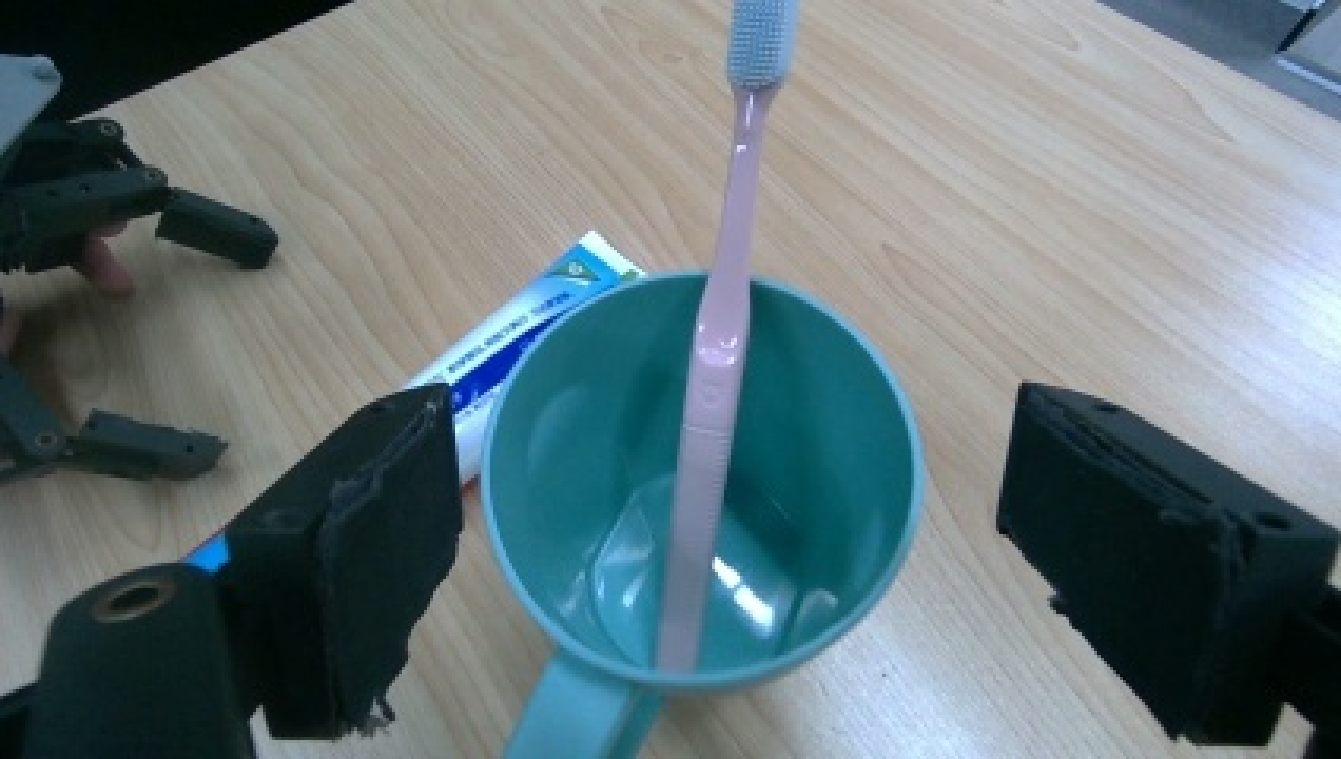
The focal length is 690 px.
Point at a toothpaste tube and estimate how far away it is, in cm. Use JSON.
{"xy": [589, 270], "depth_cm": 27.3}
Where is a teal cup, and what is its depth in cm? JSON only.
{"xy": [820, 513], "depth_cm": 19.7}
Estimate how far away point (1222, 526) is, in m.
0.063
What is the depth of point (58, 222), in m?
0.241
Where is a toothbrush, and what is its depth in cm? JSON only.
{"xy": [697, 513], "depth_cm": 16.8}
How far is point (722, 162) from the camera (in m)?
0.315
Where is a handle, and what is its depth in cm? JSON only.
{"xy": [589, 716], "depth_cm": 12.1}
